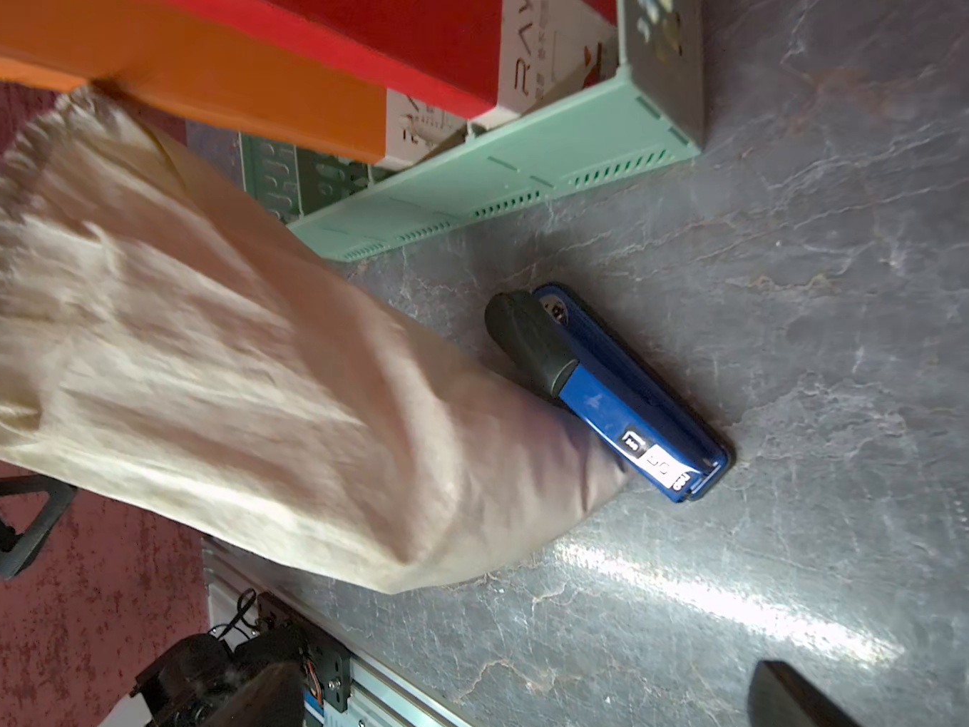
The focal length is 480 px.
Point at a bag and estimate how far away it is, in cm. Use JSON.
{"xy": [167, 364], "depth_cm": 19.9}
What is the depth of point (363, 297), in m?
0.26
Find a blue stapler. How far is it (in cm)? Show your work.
Position in the image: (581, 367)
Endpoints: (508, 292), (706, 490)
Span in the image = sqrt((706 - 508)^2 + (490 - 292)^2) = 280 px
Physical span: about 14.3 cm
Depth = focal length * physical span / span in the image = 480 * 14.3 / 280 = 24.5 cm
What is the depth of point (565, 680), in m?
0.34
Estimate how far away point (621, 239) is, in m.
0.28
